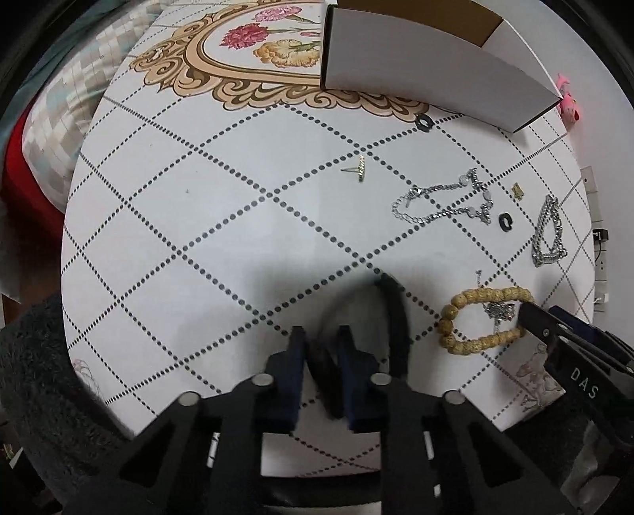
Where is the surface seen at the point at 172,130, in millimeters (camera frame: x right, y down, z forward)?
(-103, -98, 127)

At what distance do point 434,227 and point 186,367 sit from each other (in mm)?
174

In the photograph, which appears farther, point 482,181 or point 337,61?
point 482,181

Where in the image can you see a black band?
[392,312]

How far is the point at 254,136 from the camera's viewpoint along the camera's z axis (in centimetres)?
13.0

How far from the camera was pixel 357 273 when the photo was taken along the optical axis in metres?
0.13

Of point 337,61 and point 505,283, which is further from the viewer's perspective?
point 505,283

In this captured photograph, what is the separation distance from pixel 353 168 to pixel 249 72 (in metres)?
0.11

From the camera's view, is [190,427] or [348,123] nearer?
[190,427]

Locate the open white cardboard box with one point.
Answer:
[416, 67]

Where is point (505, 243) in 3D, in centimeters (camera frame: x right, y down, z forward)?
(13.5, -1.8, 13.8)

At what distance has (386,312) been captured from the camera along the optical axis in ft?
0.43

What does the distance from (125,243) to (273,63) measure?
0.17m

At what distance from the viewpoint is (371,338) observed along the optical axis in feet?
0.43

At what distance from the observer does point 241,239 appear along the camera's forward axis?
0.13 m

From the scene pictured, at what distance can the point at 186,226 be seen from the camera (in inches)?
4.97

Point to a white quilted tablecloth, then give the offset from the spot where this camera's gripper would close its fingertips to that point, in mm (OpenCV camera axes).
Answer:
(197, 222), offset (-70, -62, -4)

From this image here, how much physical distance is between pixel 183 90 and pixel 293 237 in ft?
0.50

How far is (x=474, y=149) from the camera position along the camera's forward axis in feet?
0.45

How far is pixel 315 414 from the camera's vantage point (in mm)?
127
